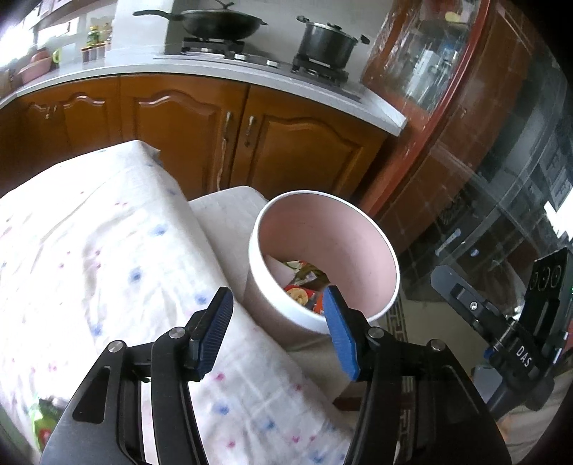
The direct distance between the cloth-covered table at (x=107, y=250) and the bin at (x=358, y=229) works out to 35.3 cm.
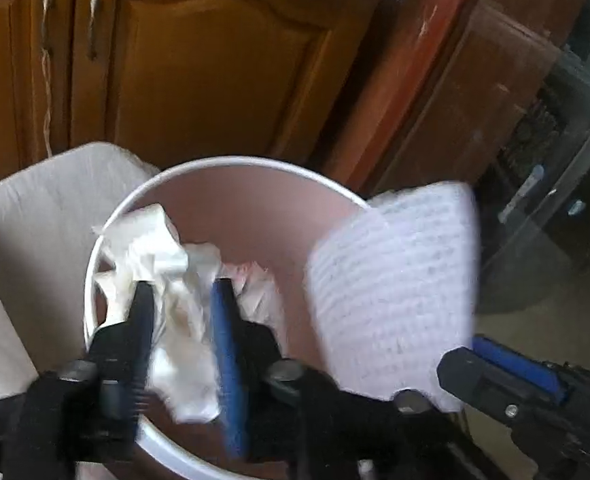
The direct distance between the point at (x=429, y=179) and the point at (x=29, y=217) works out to 63.8 cm.
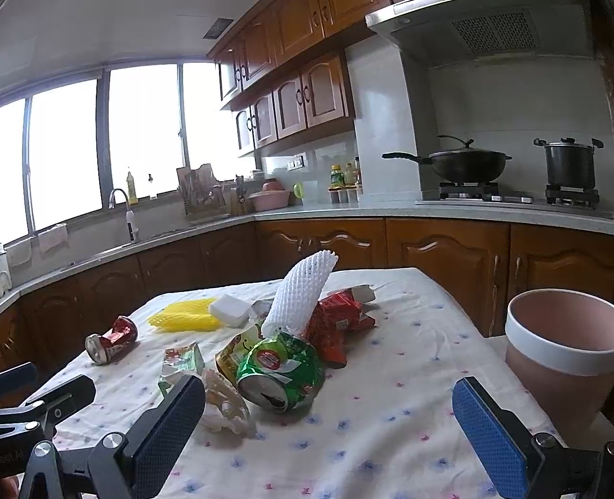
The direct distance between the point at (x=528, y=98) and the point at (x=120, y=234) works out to 239.1 cm.
